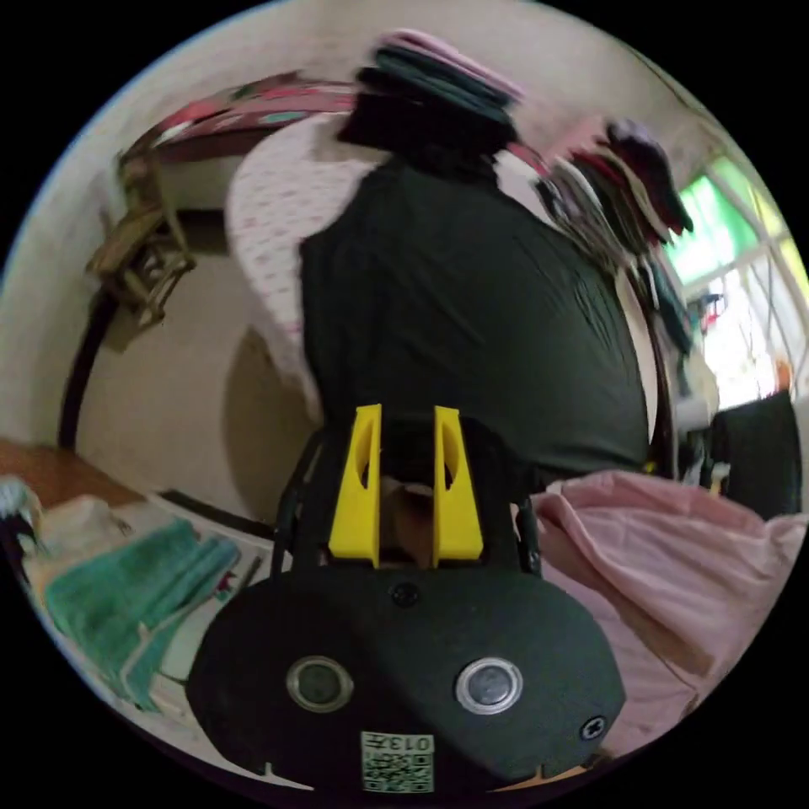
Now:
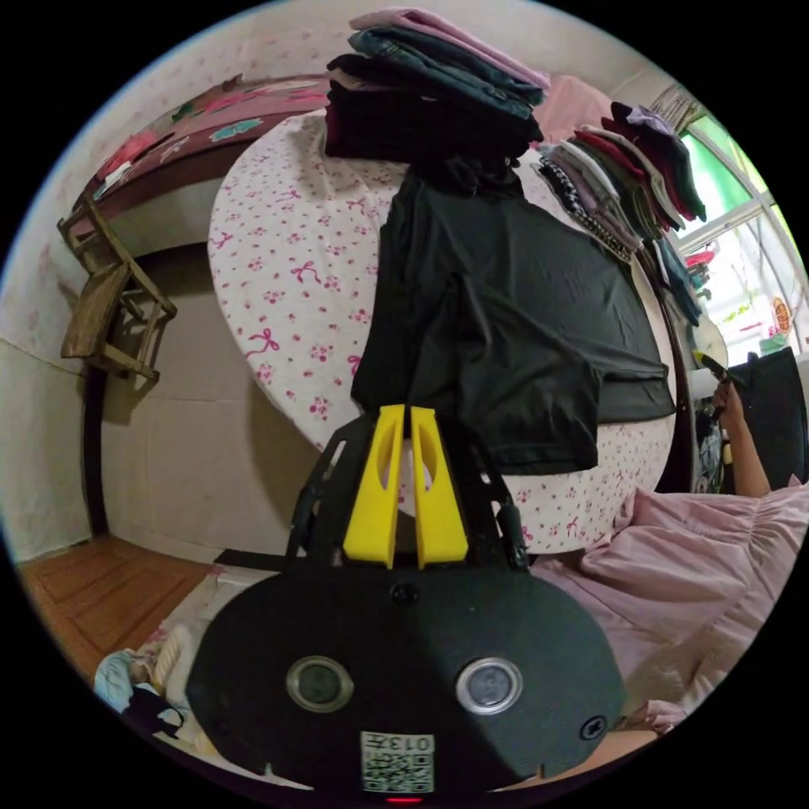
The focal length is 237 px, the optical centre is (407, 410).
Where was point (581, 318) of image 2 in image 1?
[533, 281]
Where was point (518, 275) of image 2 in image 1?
[468, 232]
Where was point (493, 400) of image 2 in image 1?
[408, 291]
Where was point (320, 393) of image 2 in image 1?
[267, 254]
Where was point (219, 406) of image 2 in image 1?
[208, 357]
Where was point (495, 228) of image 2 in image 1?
[458, 202]
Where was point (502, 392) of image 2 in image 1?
[420, 289]
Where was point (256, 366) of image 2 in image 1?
[234, 236]
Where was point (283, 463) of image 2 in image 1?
[250, 422]
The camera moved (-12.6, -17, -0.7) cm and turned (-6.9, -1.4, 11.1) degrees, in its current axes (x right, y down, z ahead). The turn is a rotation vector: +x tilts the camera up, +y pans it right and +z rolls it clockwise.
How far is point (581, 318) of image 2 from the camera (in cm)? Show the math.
In image 1: (533, 281)
Lens distortion: too large to triangulate
Depth by eye ≈ 35.8 cm
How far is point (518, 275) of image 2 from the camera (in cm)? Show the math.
In image 1: (468, 232)
Lens distortion: too large to triangulate
Depth by eye ≈ 31.8 cm
